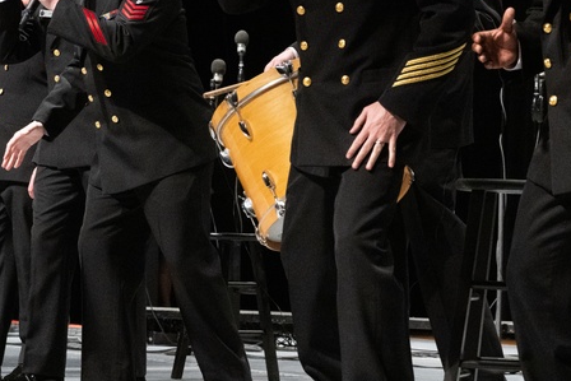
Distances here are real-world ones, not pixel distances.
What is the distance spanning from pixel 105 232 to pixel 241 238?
3117 millimetres

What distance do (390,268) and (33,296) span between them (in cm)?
332

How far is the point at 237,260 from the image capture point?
16.7 metres

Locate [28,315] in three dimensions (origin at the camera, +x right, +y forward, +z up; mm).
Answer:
(-821, 10713, -400)

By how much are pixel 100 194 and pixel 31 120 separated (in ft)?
5.34

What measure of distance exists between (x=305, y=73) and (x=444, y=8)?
0.56m

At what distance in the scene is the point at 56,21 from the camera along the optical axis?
9.16 meters

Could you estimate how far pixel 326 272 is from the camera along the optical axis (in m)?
7.81

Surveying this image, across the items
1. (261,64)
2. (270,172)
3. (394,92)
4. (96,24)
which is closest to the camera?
(394,92)

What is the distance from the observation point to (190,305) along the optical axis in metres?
9.44

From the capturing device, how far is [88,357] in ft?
32.3

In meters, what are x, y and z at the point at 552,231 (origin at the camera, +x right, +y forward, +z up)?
(0.55, 6.90, -0.08)

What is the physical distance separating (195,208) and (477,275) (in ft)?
5.04

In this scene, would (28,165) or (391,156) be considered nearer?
(391,156)

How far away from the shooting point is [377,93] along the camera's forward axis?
7.56 meters

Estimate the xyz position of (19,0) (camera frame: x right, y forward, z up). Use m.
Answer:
(-0.86, 10.86, 0.62)

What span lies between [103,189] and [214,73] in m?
6.00

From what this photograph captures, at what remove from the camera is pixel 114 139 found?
9560 millimetres

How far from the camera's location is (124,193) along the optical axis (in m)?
9.68

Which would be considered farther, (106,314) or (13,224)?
(13,224)

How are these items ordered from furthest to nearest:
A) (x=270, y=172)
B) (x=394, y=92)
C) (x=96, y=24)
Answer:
(x=270, y=172) → (x=96, y=24) → (x=394, y=92)

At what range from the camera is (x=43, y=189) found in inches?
420
